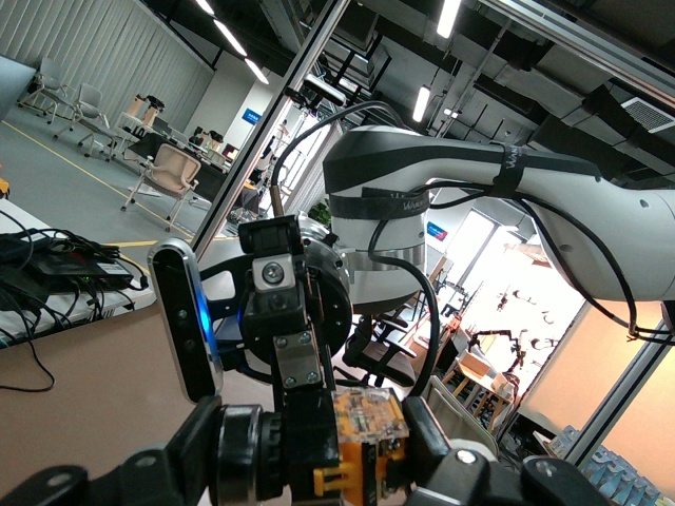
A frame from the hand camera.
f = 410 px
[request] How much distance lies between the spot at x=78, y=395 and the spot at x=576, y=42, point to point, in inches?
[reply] roughly 53.6 inches
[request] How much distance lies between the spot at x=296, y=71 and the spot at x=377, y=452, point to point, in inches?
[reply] roughly 43.9 inches
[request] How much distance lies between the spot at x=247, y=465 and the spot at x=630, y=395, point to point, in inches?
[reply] roughly 56.0 inches
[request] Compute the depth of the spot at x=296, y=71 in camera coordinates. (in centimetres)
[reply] The spot at x=296, y=71 sits about 108.2 centimetres away.
